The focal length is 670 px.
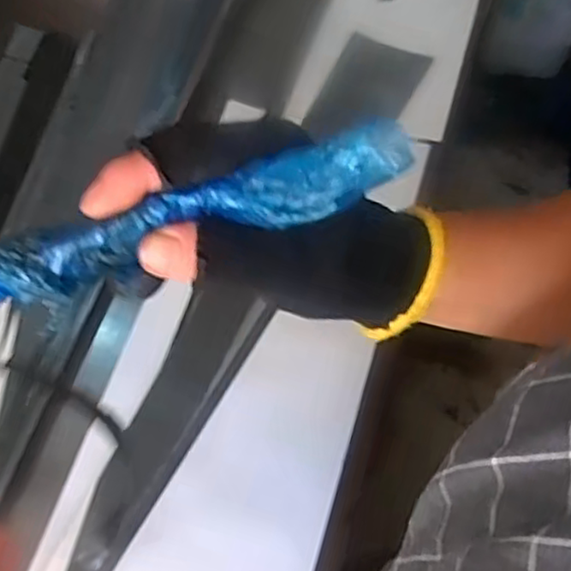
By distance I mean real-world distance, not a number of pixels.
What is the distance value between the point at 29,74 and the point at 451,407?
1.817 feet

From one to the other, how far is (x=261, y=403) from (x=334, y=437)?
6.6cm

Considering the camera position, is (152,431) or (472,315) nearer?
(472,315)

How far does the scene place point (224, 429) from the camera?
1.714 ft

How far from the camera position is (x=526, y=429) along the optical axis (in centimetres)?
26.4

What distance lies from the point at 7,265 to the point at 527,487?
0.209 metres

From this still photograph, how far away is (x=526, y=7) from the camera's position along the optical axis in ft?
5.268

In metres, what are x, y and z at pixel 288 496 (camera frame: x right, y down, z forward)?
(0.003, 0.170, 0.511)

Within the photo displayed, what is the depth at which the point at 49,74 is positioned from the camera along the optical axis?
0.743 m

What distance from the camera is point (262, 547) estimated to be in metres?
0.483

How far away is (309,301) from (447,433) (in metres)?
0.325

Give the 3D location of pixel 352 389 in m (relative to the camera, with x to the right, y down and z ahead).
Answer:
(0.053, 0.088, 0.545)

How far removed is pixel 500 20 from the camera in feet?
5.371

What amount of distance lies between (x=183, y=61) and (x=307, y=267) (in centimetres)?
57.3

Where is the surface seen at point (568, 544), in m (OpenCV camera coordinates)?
(0.092, 0.086, 0.217)

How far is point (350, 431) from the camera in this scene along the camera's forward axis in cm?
53.9

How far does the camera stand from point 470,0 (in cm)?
82.4

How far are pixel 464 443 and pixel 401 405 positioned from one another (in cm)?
26.3

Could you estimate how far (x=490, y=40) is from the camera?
1.671 meters
